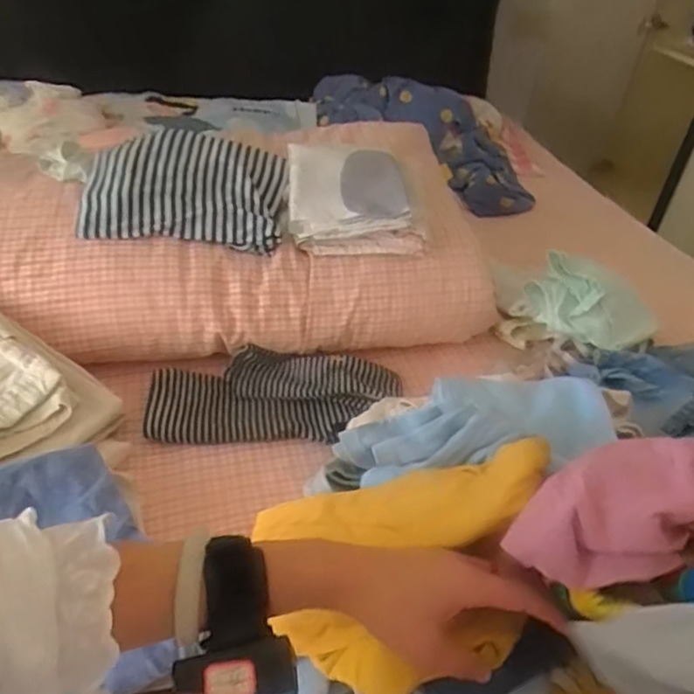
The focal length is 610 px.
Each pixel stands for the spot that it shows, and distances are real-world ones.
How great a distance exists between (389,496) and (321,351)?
1.288 feet

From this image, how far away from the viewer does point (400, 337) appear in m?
0.877

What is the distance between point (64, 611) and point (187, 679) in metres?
0.089

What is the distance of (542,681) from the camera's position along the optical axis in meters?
0.406

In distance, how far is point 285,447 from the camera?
73.0 cm

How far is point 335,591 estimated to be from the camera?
1.240ft

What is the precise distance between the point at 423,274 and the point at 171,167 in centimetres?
38.4

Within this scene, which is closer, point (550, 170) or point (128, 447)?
point (128, 447)

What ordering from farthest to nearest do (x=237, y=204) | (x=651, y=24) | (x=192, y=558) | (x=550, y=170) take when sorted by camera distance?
(x=651, y=24)
(x=550, y=170)
(x=237, y=204)
(x=192, y=558)

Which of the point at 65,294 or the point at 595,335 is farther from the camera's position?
the point at 595,335

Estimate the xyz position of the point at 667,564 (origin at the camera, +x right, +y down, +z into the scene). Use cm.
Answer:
(18.7, 12.7, 35.8)

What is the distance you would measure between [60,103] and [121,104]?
19.3 centimetres

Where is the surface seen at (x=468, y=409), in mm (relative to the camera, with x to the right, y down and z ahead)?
(101, 52, 514)

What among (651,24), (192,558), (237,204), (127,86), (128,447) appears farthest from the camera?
(651,24)

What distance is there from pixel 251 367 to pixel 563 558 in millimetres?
522

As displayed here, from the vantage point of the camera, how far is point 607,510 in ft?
1.203

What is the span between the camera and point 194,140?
2.998ft

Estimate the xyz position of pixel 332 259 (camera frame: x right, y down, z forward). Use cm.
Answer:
(-2.0, -12.0, 83.8)

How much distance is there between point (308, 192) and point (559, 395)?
0.438 metres

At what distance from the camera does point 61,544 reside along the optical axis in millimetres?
341

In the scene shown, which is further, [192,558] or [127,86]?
[127,86]

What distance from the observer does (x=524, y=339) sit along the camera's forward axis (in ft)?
3.075

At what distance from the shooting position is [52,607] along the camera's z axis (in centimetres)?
31.3
